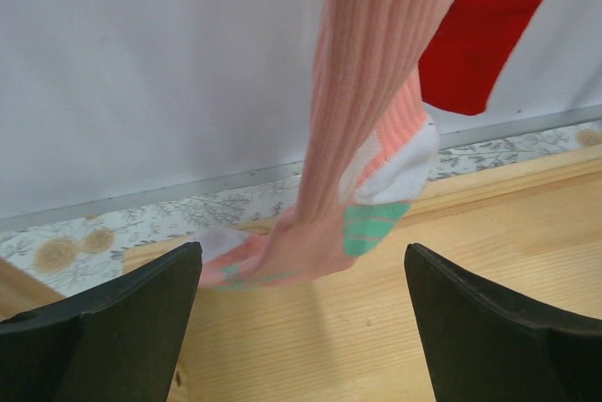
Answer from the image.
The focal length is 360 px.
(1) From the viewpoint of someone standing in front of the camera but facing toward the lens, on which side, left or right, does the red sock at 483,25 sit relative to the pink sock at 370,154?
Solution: left
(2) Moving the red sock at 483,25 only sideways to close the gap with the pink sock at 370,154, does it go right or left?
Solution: left
